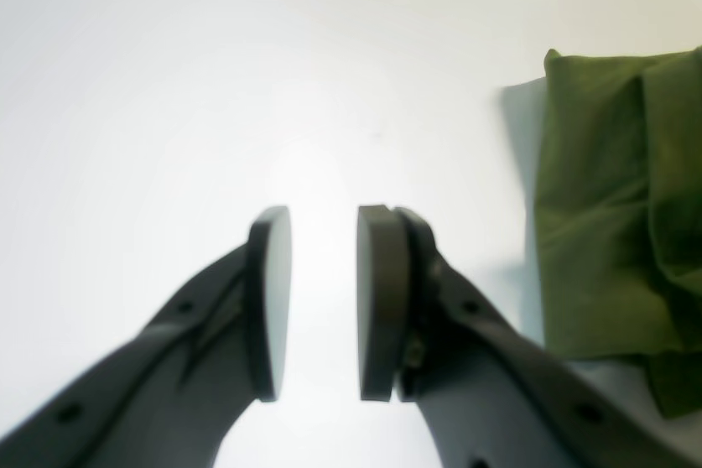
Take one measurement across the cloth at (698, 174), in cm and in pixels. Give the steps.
True size ≈ 15.1 cm
Endpoints: (698, 48), (698, 408)
Apparent size = 408 - 48 = 360 px
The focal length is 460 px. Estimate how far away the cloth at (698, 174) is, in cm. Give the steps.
Depth = focal length * true size / apparent size = 460 * 15.1 / 360 = 19.3 cm
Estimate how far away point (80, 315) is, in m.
0.257
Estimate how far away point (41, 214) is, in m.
0.281
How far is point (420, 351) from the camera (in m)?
0.091
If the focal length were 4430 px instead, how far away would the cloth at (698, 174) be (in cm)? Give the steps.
Depth = focal length * true size / apparent size = 4430 * 15.1 / 360 = 185.8 cm
